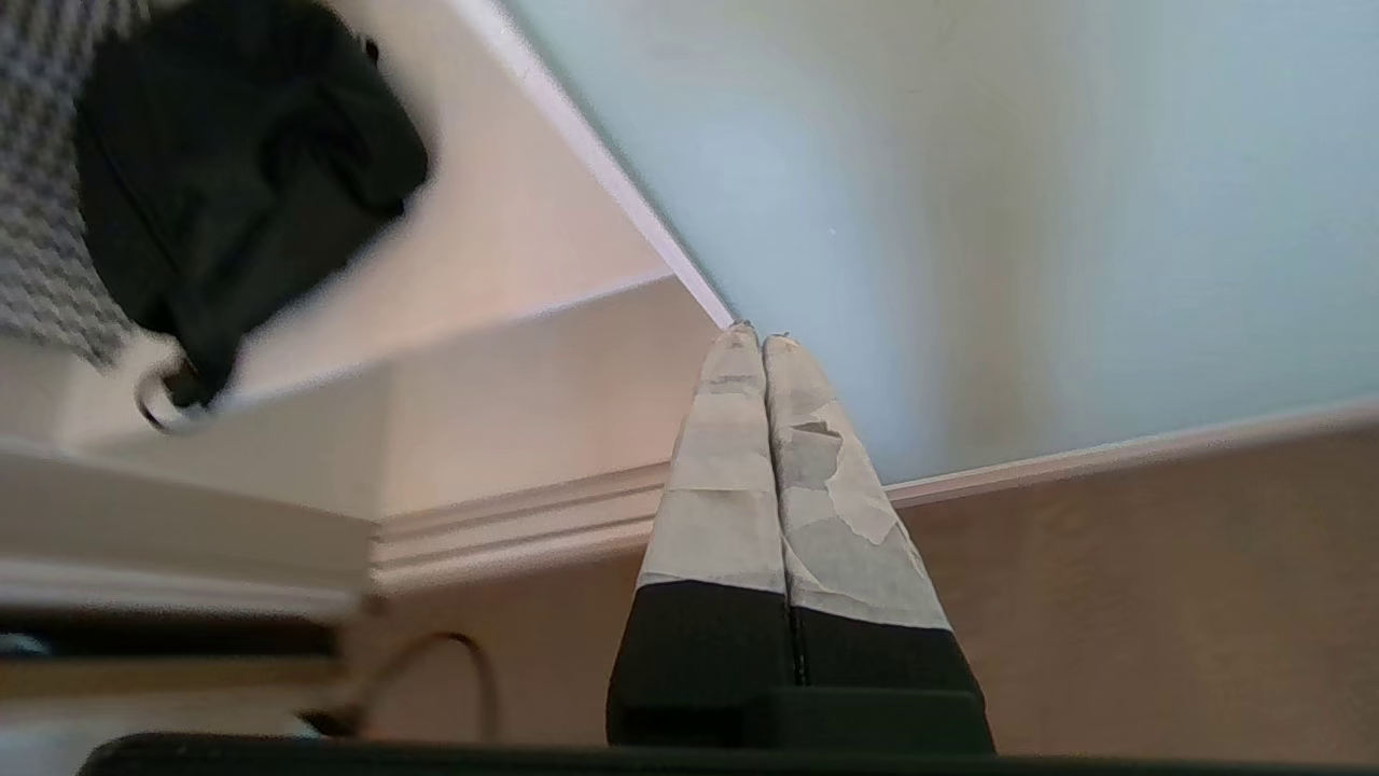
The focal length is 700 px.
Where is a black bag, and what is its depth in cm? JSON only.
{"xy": [251, 154], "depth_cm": 56.3}
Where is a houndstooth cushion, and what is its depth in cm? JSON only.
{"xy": [59, 310], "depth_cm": 67.3}
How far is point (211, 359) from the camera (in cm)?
62.2
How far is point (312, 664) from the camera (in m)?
1.087
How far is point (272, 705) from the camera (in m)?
1.146
